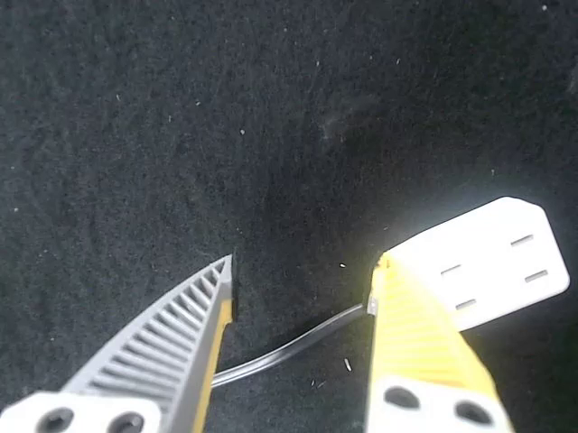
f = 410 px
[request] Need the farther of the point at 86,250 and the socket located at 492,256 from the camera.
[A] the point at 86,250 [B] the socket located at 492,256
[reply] [A]
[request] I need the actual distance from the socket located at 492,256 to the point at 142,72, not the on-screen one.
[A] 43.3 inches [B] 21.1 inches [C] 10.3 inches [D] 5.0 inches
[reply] [D]
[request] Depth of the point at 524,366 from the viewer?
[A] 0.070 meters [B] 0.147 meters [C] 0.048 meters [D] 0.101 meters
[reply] [B]
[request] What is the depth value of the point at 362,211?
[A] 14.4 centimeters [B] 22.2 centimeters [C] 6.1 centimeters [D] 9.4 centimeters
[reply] [A]
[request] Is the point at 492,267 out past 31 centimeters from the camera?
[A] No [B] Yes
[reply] [A]
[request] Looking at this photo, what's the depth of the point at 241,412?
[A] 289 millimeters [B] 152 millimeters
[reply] [B]
